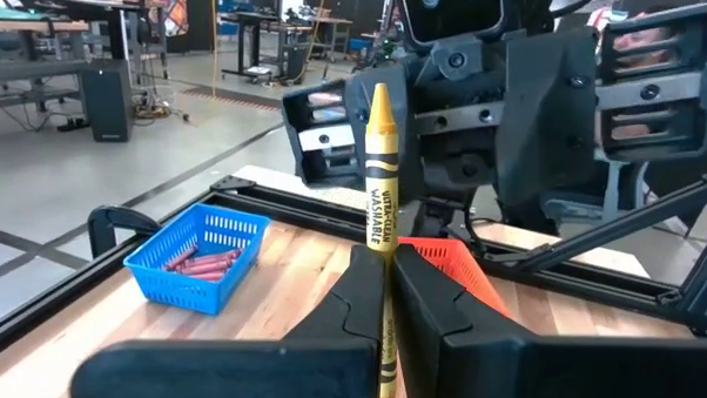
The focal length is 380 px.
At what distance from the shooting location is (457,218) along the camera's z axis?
0.605 metres

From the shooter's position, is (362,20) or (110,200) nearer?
(110,200)

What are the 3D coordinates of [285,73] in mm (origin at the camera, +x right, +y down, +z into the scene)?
(-1019, -1897, 5720)

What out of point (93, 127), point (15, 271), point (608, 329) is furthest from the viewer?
point (93, 127)

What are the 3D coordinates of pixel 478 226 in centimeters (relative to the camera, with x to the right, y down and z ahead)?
(22.8, 4.9, 69.5)

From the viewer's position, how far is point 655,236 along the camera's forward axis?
108.30 inches

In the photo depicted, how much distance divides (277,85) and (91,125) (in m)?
2.987

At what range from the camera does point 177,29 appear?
5257mm

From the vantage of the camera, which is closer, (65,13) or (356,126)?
(356,126)

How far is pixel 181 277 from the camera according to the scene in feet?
1.292

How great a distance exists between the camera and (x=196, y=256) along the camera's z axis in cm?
52.0

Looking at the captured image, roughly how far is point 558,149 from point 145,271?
40.4 cm

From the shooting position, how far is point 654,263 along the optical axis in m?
2.387

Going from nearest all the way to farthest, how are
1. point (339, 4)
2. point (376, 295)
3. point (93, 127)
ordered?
1. point (376, 295)
2. point (93, 127)
3. point (339, 4)

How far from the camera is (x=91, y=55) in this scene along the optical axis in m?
3.499

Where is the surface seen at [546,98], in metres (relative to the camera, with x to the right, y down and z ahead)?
(0.074, -0.039, 0.145)

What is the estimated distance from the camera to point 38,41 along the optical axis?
9.928 ft

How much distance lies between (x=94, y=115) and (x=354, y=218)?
323.2 cm

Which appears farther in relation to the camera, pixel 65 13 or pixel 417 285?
pixel 65 13

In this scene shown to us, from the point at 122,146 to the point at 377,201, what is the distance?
3.507 m

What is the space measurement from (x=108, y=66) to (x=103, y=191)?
1267 millimetres

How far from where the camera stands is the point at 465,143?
18.4 centimetres

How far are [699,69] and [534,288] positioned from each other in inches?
18.23
